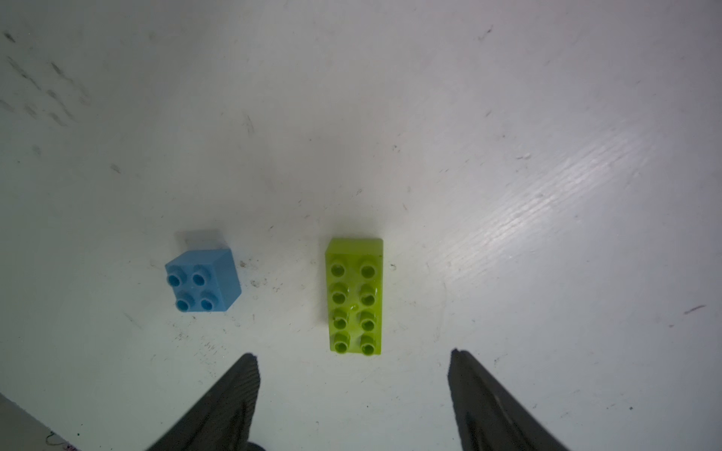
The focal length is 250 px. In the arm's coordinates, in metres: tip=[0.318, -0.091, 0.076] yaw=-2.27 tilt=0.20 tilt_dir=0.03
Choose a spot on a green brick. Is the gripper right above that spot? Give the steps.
Green brick: at (354, 257)
Where the gripper would land: (368, 295)
Gap right in the image ≈ -0.008 m
Gap up in the image ≈ 0.019 m
Image right, in the arm's axes = (cos(yaw), sin(yaw)) = (cos(-2.27), sin(-2.27)) = (-0.644, -0.765)
Image up, in the arm's axes = (-sin(yaw), cos(yaw)) = (0.765, -0.644)
Move = gap right × image right + gap up × image up = -0.008 × (-0.644, -0.765) + 0.019 × (0.765, -0.644) = (0.020, -0.006) m
Goal = tip + move = (0.318, -0.091) + (0.020, -0.006) = (0.338, -0.097) m
Length of the move = √(0.020² + (-0.006)²) = 0.021 m
Lined up (within 0.02 m)? 0.021 ≥ 0.02, so no
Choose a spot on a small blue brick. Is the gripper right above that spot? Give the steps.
Small blue brick: at (201, 279)
Where the gripper would land: (368, 295)
Gap right in the image ≈ -0.099 m
Gap up in the image ≈ 0.001 m
Image right, in the arm's axes = (cos(yaw), sin(yaw)) = (cos(-2.27), sin(-2.27)) = (-0.644, -0.765)
Image up, in the arm's axes = (-sin(yaw), cos(yaw)) = (0.765, -0.644)
Move = gap right × image right + gap up × image up = -0.099 × (-0.644, -0.765) + 0.001 × (0.765, -0.644) = (0.065, 0.075) m
Goal = tip + move = (0.318, -0.091) + (0.065, 0.075) = (0.383, -0.016) m
Length of the move = √(0.065² + 0.075²) = 0.099 m
Lined up (within 0.02 m)? 0.099 ≥ 0.02, so no
